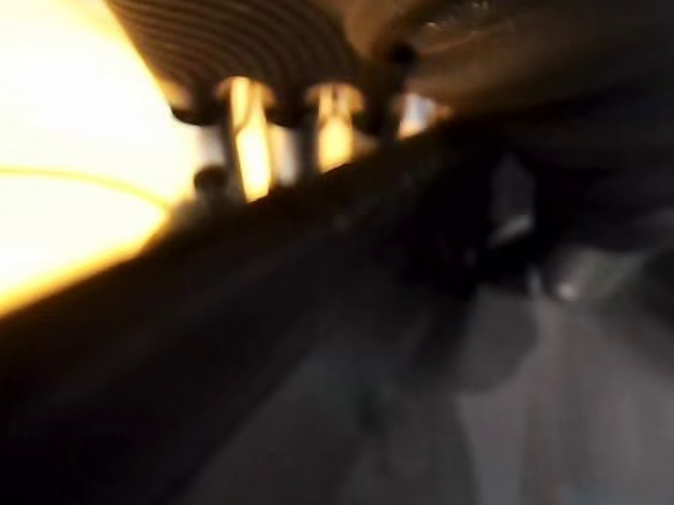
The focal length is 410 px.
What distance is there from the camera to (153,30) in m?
0.07

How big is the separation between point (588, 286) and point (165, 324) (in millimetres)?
94

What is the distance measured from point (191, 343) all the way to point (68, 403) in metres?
0.02

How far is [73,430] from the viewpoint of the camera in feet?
0.17

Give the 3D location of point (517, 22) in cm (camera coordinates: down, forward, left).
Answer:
(-2.6, 5.0, -2.0)

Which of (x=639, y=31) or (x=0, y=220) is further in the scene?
(x=0, y=220)

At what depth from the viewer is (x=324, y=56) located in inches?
2.75

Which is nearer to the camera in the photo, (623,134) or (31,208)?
(623,134)

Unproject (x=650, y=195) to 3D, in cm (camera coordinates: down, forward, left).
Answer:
(-0.9, 7.3, -5.3)

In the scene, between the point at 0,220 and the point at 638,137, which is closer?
the point at 638,137

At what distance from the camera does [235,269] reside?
0.07 m

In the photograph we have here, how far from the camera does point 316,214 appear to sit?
0.262ft

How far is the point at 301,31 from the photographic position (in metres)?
0.07

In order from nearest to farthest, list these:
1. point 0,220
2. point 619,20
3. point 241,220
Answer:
point 619,20, point 241,220, point 0,220

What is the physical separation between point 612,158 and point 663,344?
0.326 ft

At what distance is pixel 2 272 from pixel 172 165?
0.06 meters

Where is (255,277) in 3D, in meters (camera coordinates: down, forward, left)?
(0.005, 0.071, 0.014)

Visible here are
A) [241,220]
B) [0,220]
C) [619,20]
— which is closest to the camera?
[619,20]

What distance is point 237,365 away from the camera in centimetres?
7.2

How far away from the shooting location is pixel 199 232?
2.57 inches

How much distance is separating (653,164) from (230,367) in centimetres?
7.5

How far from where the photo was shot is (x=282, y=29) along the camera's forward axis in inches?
2.56
